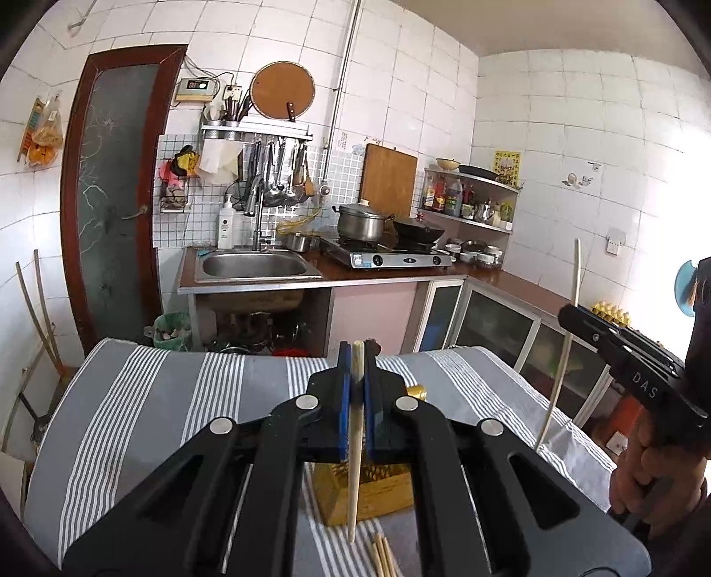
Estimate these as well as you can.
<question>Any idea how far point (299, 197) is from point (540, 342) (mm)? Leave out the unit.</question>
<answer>1544</answer>
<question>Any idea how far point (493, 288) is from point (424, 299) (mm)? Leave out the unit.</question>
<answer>419</answer>
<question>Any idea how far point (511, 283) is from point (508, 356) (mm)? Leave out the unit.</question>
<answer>479</answer>
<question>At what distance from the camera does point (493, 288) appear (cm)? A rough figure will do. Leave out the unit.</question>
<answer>145</answer>
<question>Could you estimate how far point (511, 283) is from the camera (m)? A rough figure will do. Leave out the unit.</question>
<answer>1.58</answer>
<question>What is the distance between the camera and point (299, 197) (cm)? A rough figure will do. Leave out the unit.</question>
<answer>143</answer>
